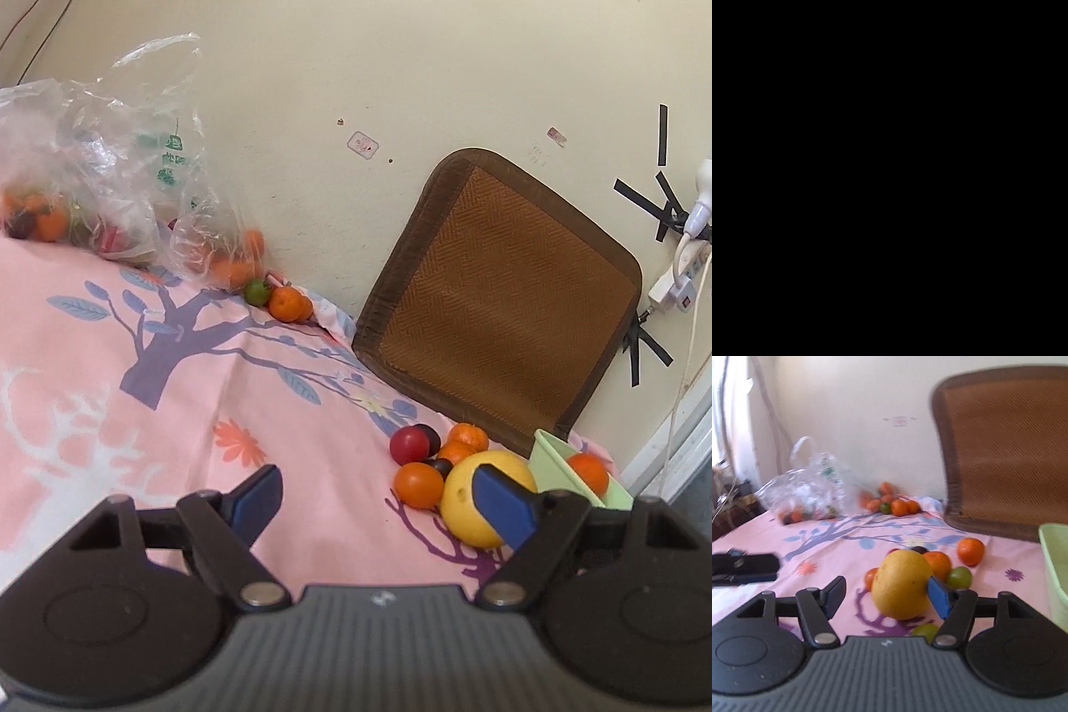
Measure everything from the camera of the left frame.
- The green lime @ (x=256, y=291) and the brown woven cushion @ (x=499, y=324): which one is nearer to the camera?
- the green lime
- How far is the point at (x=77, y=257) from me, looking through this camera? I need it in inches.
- 10.6 in
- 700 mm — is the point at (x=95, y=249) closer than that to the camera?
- yes
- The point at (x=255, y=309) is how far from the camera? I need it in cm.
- 41.9 cm
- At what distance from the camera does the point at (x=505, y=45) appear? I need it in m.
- 0.392 m
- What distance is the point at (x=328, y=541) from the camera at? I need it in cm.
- 18.5 cm
